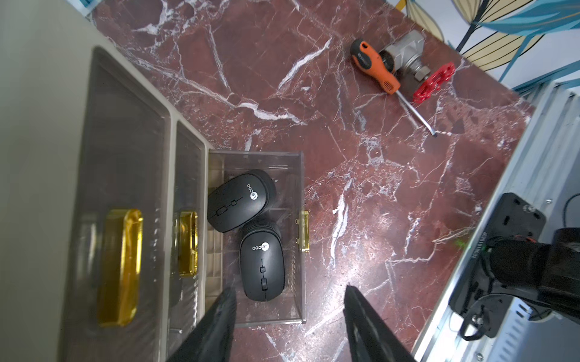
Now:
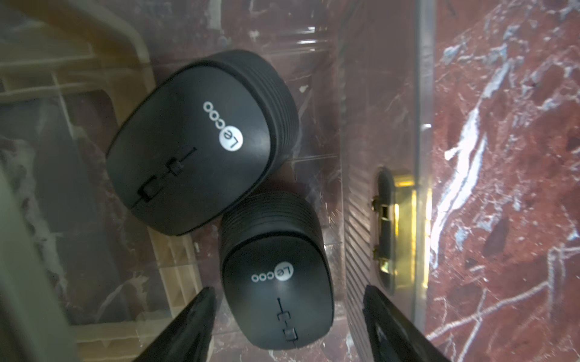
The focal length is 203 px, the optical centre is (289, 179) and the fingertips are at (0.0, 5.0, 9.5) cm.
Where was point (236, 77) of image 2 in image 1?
[257, 177]
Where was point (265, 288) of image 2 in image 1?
[256, 253]
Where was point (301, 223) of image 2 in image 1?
[272, 227]
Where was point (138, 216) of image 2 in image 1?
[211, 222]
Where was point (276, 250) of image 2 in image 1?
[262, 237]
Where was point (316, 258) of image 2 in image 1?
[277, 243]
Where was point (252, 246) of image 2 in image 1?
[254, 234]
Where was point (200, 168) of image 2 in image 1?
[242, 204]
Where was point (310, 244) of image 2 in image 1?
[276, 237]
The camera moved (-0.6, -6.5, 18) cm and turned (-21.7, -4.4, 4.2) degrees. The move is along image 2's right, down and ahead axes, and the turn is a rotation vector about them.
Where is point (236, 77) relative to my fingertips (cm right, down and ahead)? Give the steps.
In image 1: (257, 177)
Lens distortion: small, but non-square pixels can throw off triangulation
Depth ≈ 7.9 cm
Right of the camera ≈ -2.1 cm
Down from the camera ≈ -3.8 cm
From the fingertips = (right, down, depth) - fingertips = (-2.1, -3.8, 7.9) - (0.0, 5.0, 9.5) = (-2.1, -8.8, -1.6) cm
Between the fingers? no
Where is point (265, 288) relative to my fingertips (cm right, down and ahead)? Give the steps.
In image 1: (256, 253)
Lens distortion: small
Corrected for the turn = (256, 253) rotated by (21.7, 4.4, -4.2) degrees = (276, 174)
Parallax in y = 174 - 288 = -114 px
Pixels from centre = 174 - 179 = -5 px
Depth = (focal length · move down - pixels from centre · move ahead) / parallax = (203 · (-6.5) - (-5) · 18) / (-114) = (-1319.5 - (-90)) / (-114) = -1229.5 / (-114) = 10.8 cm
Right of the camera ≈ -1.3 cm
Down from the camera ≈ 5.4 cm
From the fingertips = (right, down, depth) - fingertips = (-1.3, 5.4, 10.8) - (0.0, 5.0, 9.5) = (-1.3, 0.4, 1.3) cm
Between the fingers? maybe
